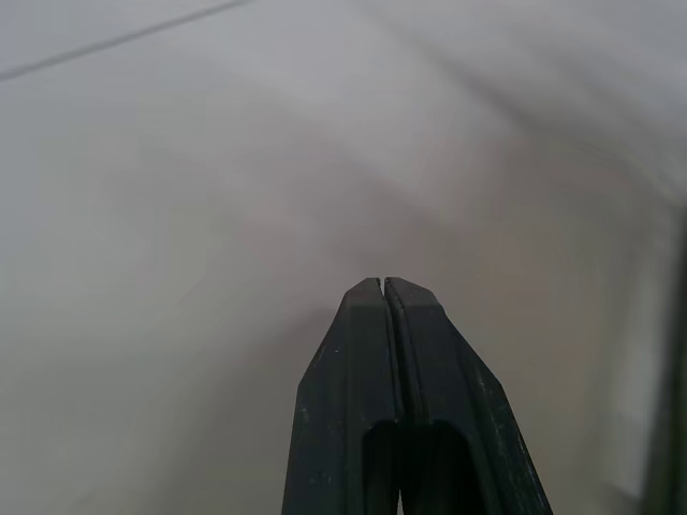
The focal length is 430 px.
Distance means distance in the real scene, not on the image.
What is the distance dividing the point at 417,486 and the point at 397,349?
2.1 centimetres

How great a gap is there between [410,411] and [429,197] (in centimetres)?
9.5

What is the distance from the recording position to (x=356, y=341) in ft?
0.223

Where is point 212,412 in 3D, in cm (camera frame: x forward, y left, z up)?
(8.6, 2.7, -3.1)

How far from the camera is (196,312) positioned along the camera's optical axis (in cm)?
9.9

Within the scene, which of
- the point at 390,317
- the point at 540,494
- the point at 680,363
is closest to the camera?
the point at 540,494

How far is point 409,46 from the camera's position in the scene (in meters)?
0.192

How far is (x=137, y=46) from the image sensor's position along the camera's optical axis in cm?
14.6

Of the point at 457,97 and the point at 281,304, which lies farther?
the point at 457,97

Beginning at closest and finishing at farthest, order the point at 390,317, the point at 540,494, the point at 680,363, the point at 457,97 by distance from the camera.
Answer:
the point at 540,494 → the point at 390,317 → the point at 680,363 → the point at 457,97

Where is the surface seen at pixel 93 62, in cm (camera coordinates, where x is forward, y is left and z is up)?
(13.6, 8.1, 6.4)

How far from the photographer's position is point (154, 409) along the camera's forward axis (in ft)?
0.279

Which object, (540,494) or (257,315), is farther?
(257,315)

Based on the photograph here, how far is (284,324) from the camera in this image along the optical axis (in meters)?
0.103

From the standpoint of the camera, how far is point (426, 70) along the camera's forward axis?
0.186m

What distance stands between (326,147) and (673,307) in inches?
5.44

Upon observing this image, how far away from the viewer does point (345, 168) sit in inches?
5.49

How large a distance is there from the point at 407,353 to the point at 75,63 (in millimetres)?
140

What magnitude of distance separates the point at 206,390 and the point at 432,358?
0.164ft

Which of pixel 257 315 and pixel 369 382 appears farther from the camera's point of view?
pixel 257 315

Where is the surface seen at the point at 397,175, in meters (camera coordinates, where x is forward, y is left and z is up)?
(0.145, -0.019, 0.029)

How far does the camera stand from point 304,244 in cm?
11.9
